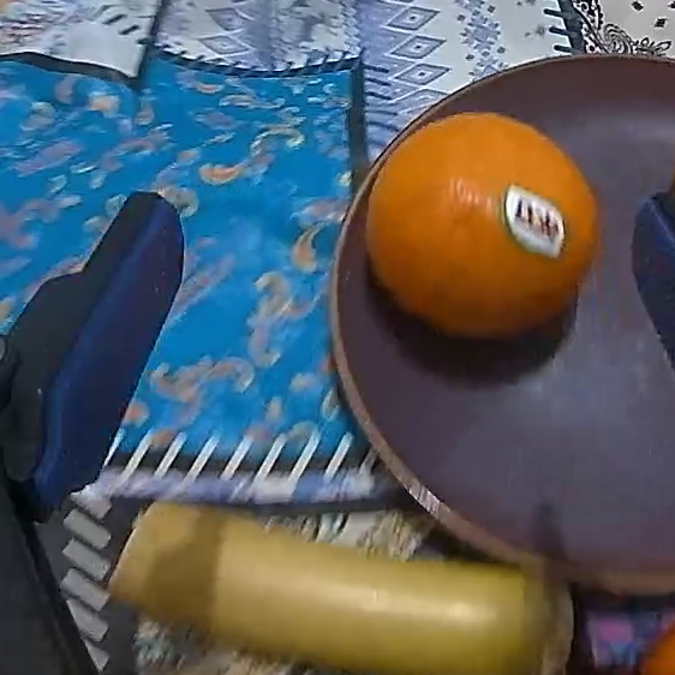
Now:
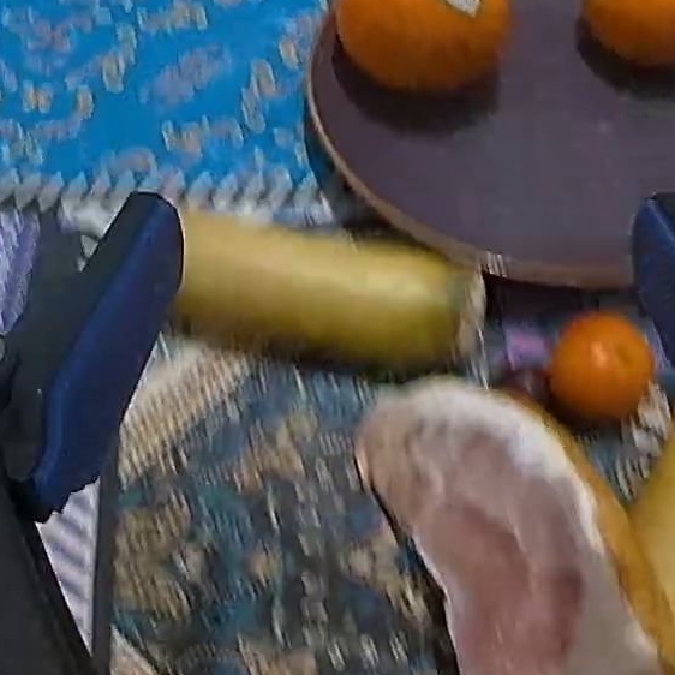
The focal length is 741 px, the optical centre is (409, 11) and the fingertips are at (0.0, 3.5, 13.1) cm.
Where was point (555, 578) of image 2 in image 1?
out of view
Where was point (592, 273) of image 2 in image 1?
out of view
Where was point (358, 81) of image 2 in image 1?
[398, 316]
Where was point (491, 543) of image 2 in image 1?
out of view
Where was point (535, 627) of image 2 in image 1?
out of view
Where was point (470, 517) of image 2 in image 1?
out of view
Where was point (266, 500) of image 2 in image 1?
out of view
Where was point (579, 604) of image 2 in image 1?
out of view
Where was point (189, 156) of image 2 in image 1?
[187, 407]
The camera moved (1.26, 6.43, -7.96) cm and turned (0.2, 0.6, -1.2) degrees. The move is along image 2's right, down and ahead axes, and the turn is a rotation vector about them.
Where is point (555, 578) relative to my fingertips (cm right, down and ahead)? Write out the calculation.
In image 1: out of view, so can't triangulate
Estimated depth: about 12.9 cm
Right of the camera: about 3.3 cm
Down from the camera: about 12.9 cm
From the fingertips = (right, down, depth) - fingertips = (3.3, 12.9, 12.9) - (0.0, 3.5, 13.1) = (3.3, 9.4, -0.2) cm
Is that point where the fingertips would close? no
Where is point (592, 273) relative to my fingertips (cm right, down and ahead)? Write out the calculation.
In image 1: out of view, so can't triangulate
Estimated depth: about 22.1 cm
Right of the camera: about 5.8 cm
Down from the camera: about 8.4 cm
From the fingertips = (right, down, depth) - fingertips = (5.8, 8.4, 22.1) - (0.0, 3.5, 13.1) = (5.8, 4.9, 9.0) cm
Is that point where the fingertips would close? no
